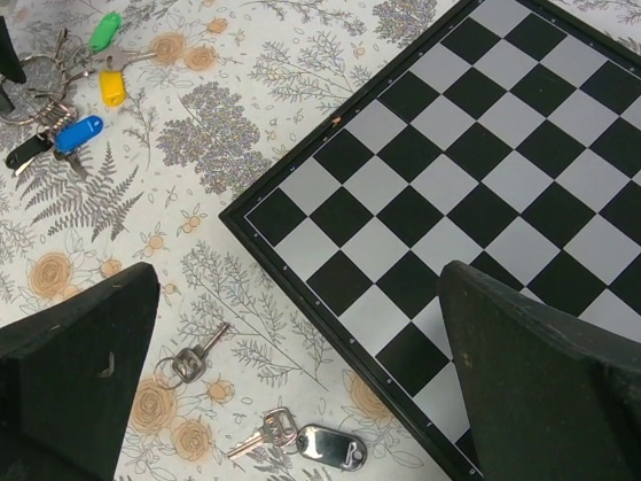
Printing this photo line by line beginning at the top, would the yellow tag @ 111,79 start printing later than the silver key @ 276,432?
No
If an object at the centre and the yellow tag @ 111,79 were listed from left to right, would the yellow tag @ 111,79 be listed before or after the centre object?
Before
